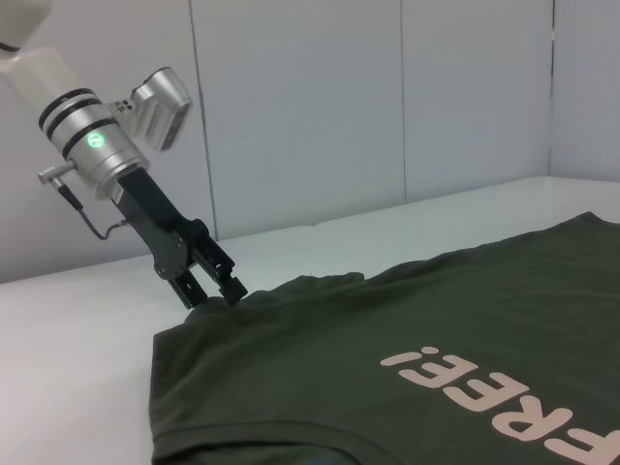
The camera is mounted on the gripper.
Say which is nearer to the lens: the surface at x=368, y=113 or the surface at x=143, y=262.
the surface at x=143, y=262
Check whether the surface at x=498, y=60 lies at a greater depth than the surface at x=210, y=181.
yes
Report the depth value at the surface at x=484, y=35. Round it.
around 1.12 m
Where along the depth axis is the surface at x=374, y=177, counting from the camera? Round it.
around 1.06 m
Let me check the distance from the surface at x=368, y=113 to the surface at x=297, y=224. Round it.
around 0.23 m
